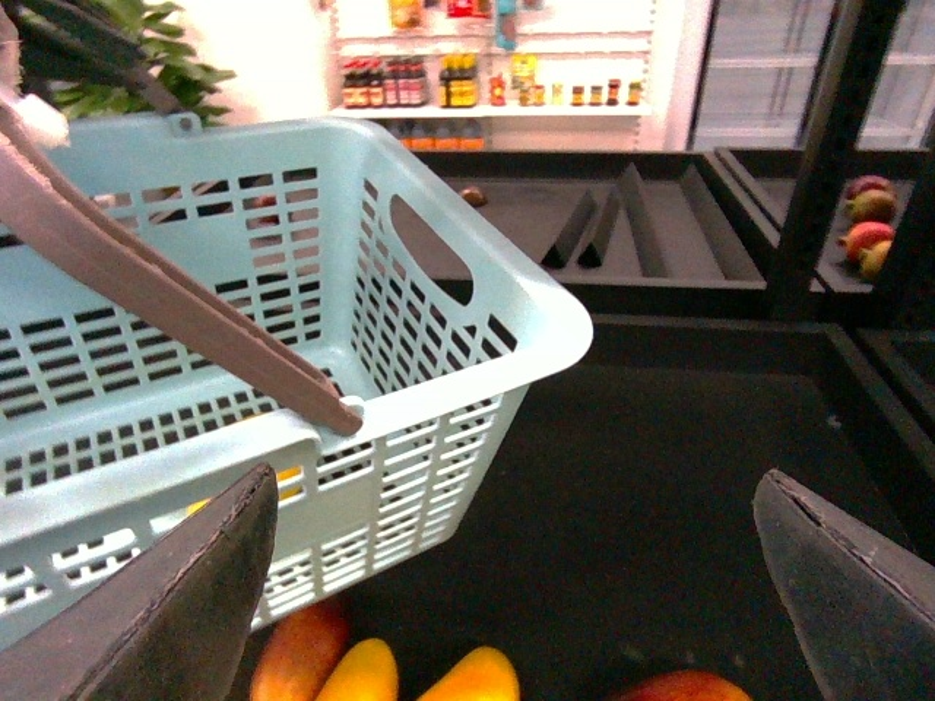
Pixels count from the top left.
Fingertips to the red-orange mango at 300,649: how far? Measure in cm. Tell me briefly. 28.9cm.
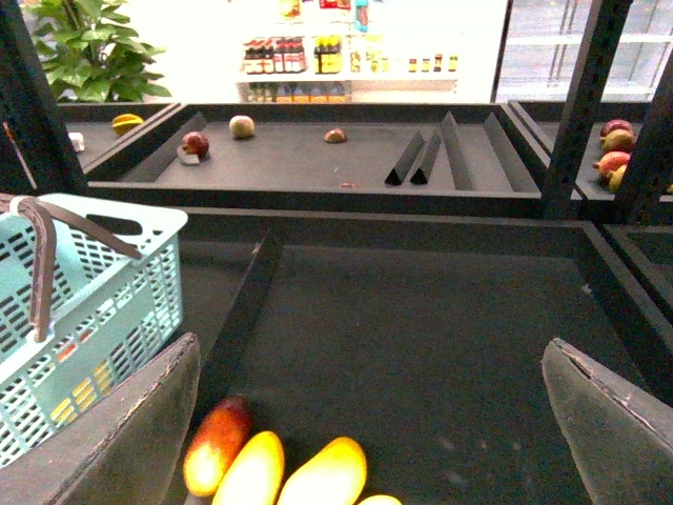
Fingertips to the basket at 96,305: how far? Measure in cm. Tell me briefly. 42.6cm.
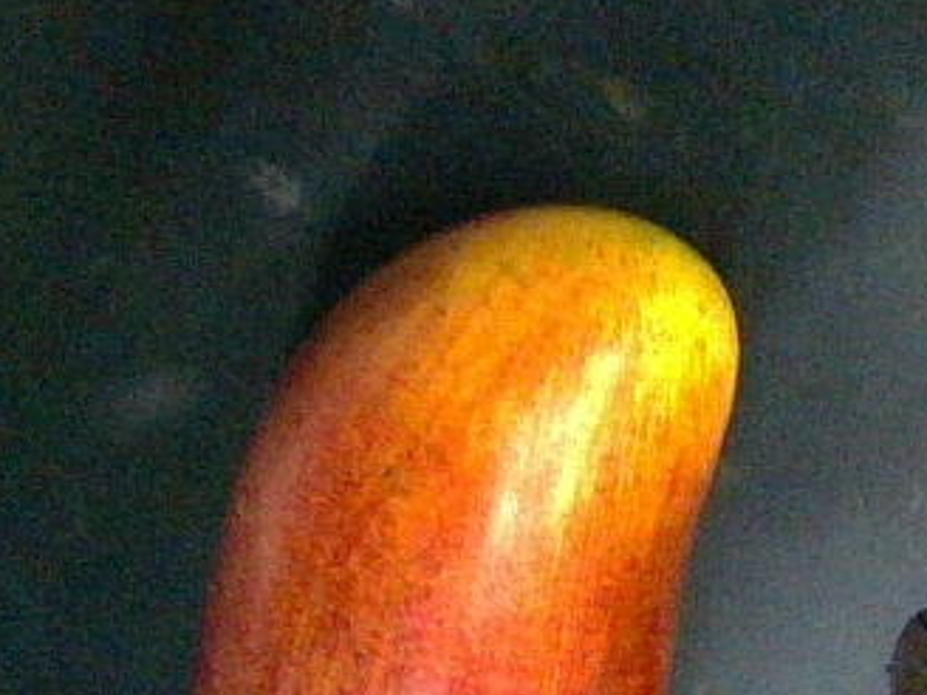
Fingertips to the red-orange mango at 450,620: how far? Measure in cm. Tell me briefly. 2.5cm.
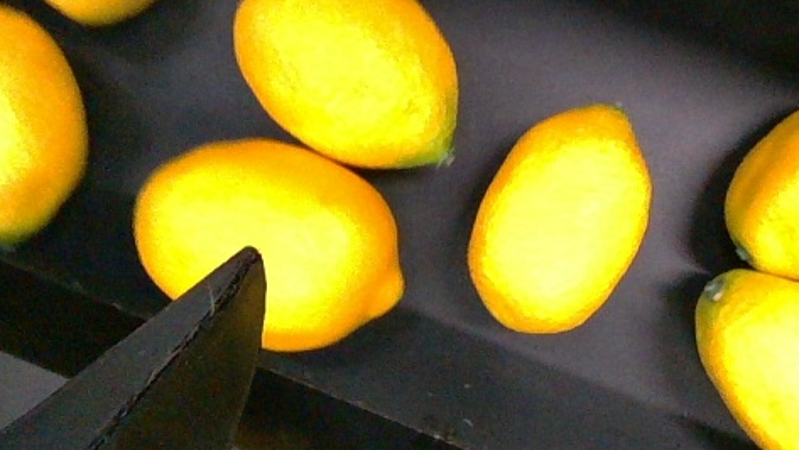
Fingertips to the lemon: how far? Measure in cm. Tell me briefly. 11.0cm.
